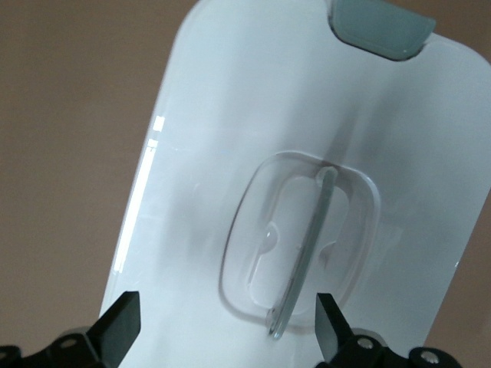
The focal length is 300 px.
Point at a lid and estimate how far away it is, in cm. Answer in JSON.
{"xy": [222, 153], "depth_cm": 20.1}
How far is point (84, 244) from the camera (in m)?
0.334
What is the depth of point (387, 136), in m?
0.207
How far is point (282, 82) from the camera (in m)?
0.196
